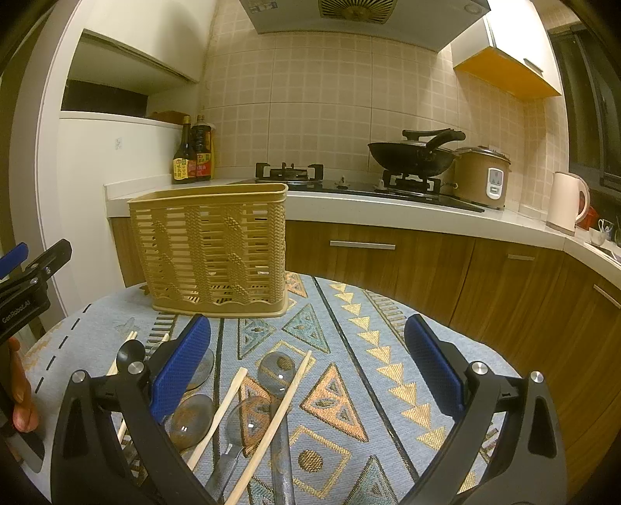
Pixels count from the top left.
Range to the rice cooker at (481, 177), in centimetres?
73
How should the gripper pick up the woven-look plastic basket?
Grip it gently by its top rim and lift it straight up so the thin plastic doesn't bend.
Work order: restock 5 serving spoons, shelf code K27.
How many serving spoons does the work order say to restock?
5 serving spoons
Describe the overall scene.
This is a kitchen with wooden lower cabinets, a pale counter and beige wall tiles. In the foreground, utensils and a container rest on a table covered with a patterned cloth. Cooking equipment stands on the counter behind.
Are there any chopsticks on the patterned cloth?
Yes, there are.
